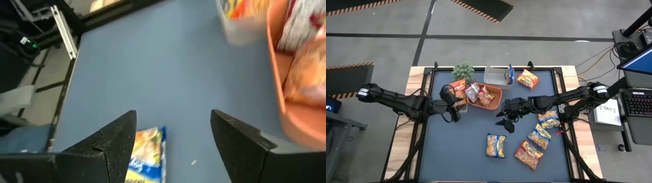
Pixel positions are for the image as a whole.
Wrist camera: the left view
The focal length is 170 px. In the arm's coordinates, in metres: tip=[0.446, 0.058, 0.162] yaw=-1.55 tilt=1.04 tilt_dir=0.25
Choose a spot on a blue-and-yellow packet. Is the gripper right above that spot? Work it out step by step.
Blue-and-yellow packet: at (143, 153)
Where the gripper would land: (211, 167)
Error right in the image ≈ -0.087 m
Error up in the image ≈ 0.019 m
Image right, in the arm's axes = (cos(yaw), sin(yaw)) = (cos(-1.55), sin(-1.55)) = (0.021, -1.000)
Image up, in the arm's axes = (-sin(yaw), cos(yaw)) = (1.000, 0.021)
Move = error right · image right + error up · image up = -0.087 · (0.021, -1.000) + 0.019 · (1.000, 0.021) = (0.017, 0.087) m
Target = tip + move = (0.446, 0.058) + (0.017, 0.087) = (0.463, 0.145) m
Distance to move = √(0.017² + 0.087²) = 0.089 m
Lined up (within 0.02 m)? 0.089 ≥ 0.02, so no
